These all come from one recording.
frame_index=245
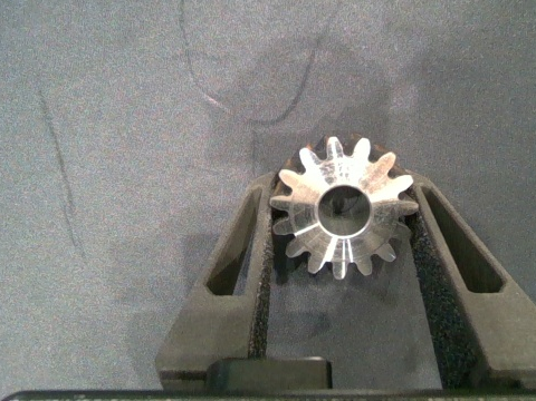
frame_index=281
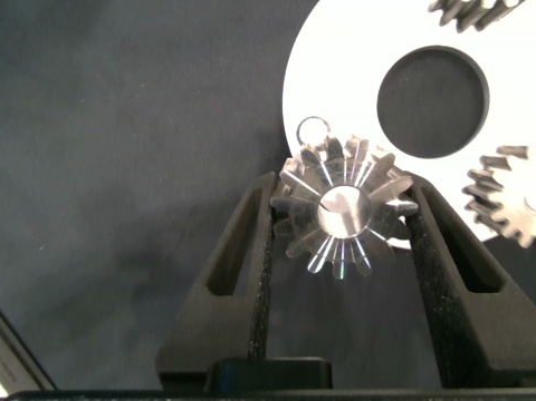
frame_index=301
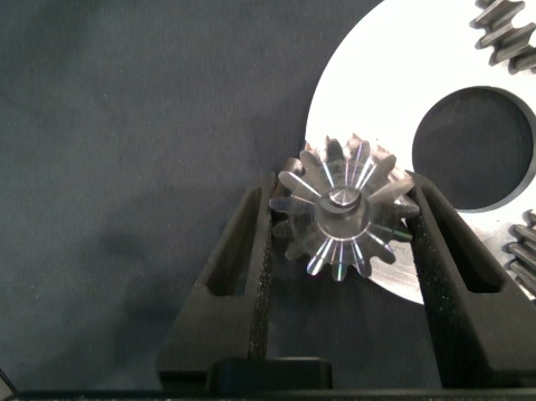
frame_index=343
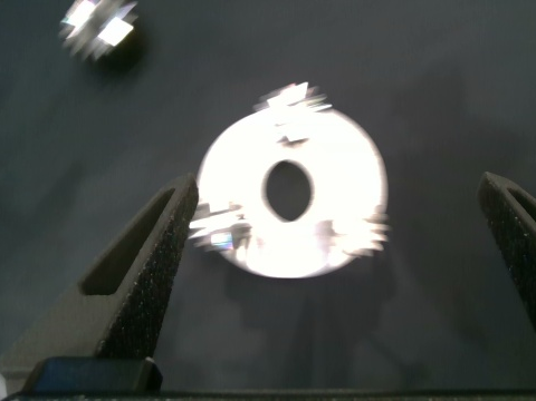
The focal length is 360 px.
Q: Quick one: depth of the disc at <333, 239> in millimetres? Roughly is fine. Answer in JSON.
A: {"answer_mm": 273}
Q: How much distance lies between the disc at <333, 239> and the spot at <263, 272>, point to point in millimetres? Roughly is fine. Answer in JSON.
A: {"answer_mm": 60}
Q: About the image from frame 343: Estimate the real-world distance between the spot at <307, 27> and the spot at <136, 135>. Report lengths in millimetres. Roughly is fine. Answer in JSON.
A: {"answer_mm": 166}
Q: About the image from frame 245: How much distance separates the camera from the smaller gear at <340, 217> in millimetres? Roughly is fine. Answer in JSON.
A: {"answer_mm": 102}
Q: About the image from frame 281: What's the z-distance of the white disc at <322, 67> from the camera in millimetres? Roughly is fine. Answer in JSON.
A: {"answer_mm": 165}
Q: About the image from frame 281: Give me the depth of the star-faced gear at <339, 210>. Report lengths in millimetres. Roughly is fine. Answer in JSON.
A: {"answer_mm": 98}
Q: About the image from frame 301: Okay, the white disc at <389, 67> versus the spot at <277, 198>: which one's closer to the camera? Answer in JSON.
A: {"answer": "spot at <277, 198>"}
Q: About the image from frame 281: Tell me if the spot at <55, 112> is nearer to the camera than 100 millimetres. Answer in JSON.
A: {"answer": false}
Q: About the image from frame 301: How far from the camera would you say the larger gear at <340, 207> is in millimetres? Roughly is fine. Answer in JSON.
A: {"answer_mm": 98}
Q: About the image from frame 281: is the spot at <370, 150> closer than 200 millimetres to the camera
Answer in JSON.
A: {"answer": true}
